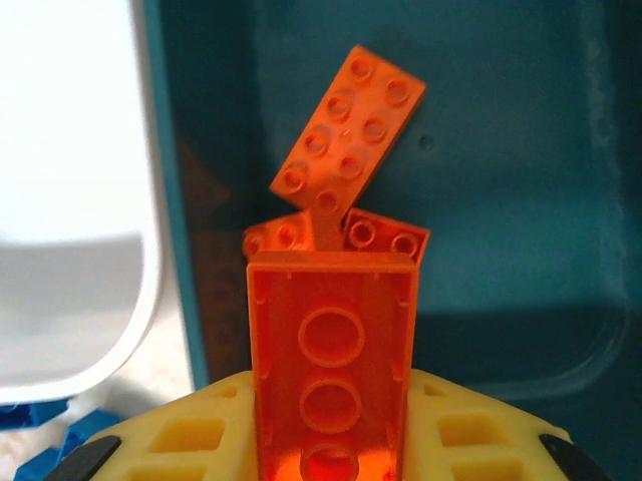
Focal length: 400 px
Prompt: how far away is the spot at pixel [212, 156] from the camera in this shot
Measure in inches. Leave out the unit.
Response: 5.4

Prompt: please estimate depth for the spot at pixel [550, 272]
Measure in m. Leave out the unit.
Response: 0.159

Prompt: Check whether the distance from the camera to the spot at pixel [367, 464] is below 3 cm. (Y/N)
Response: N.

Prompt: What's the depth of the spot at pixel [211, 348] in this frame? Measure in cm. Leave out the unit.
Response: 12.2

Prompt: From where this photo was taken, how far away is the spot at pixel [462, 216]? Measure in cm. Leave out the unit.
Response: 16.4

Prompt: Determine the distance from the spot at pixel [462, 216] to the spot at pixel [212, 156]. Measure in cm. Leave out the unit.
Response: 10.3

